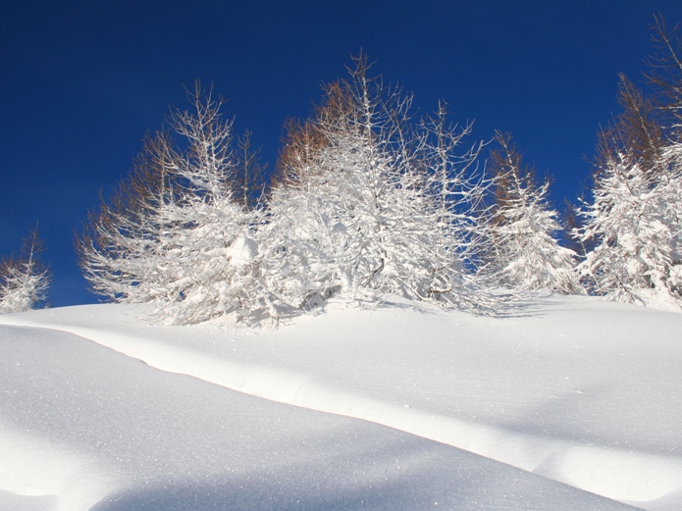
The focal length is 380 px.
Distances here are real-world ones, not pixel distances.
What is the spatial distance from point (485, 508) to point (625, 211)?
1297 cm

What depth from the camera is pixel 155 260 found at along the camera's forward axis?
6.15m

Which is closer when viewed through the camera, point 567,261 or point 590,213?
point 590,213

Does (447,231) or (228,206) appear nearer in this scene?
(228,206)

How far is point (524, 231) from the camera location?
1514 centimetres

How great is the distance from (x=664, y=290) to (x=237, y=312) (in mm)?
11748

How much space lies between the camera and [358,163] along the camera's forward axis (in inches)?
321

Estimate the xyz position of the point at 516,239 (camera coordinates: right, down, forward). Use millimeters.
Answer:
(7334, -660, 15668)

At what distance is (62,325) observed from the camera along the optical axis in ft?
18.9

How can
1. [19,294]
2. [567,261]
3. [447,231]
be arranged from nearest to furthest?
[447,231] → [567,261] → [19,294]

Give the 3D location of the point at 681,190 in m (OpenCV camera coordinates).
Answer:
(9.27, -1.77, 10.19)

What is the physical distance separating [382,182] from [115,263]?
5.37 metres

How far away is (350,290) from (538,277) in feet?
39.2

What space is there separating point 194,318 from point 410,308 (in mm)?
3382

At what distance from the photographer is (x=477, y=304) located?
7.15 m

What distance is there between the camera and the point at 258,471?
1.63 metres

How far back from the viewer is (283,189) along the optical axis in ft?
34.4

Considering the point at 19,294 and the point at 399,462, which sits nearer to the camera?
the point at 399,462

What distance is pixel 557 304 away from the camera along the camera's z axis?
8.54 m

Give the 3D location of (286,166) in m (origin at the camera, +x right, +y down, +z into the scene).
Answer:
(-2.01, -3.27, 13.79)

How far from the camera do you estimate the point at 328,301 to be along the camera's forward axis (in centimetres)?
614

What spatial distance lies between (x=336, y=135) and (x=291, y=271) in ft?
12.9

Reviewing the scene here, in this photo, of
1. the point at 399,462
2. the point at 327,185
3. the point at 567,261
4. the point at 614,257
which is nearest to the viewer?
the point at 399,462
